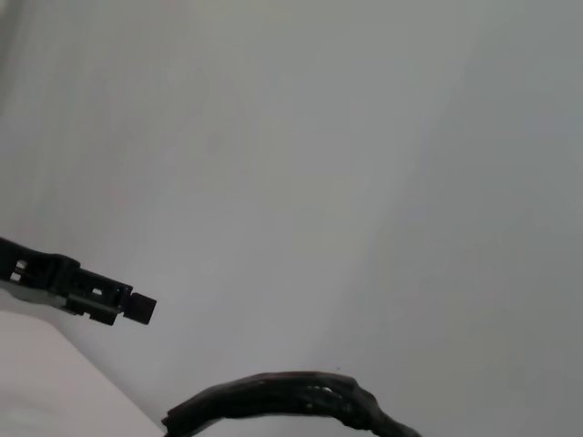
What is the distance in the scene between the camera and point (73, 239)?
0.771 m

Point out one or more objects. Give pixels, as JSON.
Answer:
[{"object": "arched handle", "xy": [272, 399]}]

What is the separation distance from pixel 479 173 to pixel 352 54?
196mm

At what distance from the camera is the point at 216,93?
0.679 meters

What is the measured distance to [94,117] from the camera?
2.643 ft

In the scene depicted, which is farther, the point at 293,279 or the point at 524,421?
the point at 293,279

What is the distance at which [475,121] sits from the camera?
48.7 cm

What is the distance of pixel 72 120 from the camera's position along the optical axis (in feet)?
2.739

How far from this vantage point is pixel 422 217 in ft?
1.618

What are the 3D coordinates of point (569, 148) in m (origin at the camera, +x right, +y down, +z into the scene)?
(0.213, -0.056, 0.436)

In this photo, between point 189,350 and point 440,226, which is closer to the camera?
point 440,226

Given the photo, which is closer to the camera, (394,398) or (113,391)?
(394,398)

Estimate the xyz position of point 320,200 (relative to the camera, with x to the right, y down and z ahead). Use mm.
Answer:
(23, -19, 560)

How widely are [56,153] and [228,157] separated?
0.342 meters

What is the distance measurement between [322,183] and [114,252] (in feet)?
1.036

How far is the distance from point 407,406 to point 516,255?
0.493ft

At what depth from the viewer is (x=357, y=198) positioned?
53.6 centimetres

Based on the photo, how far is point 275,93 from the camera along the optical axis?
0.625 metres
